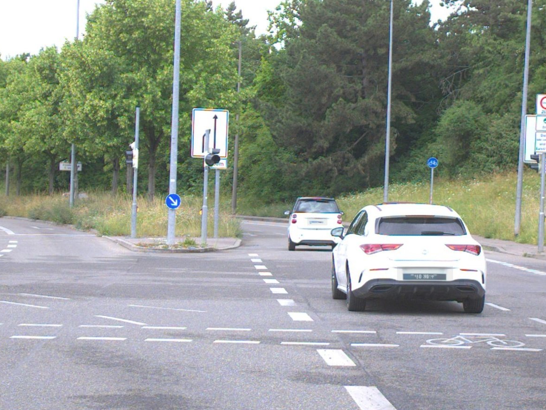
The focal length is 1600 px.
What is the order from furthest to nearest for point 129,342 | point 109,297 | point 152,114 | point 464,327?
point 152,114, point 109,297, point 464,327, point 129,342

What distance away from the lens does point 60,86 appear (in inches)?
3072

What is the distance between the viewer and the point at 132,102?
60908mm

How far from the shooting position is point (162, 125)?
209ft

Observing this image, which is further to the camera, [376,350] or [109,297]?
[109,297]

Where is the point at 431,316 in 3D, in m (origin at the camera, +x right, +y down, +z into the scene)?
(2.05, 1.44, 20.80)

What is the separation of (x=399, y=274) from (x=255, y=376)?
7169 mm

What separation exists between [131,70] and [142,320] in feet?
143

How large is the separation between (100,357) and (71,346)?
1.08 m

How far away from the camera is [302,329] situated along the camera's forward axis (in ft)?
59.7

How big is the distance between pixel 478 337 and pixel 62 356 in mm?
5187

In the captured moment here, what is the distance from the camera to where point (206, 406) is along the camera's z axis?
37.0 feet

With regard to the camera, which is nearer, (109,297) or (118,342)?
(118,342)

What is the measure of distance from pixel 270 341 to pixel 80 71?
2136 inches

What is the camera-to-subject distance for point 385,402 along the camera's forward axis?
1161 centimetres

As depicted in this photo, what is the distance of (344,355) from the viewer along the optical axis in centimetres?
1512

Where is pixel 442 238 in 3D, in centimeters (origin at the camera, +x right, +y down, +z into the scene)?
(212, 41, 2012)

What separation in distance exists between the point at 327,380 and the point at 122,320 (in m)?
6.10

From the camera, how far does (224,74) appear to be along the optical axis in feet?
205

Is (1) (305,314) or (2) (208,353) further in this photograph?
(1) (305,314)

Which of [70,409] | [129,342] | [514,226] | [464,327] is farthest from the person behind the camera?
[514,226]

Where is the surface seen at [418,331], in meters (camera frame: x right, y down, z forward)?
(1.65, 1.42, 18.20)

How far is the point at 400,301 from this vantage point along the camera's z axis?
20.7m
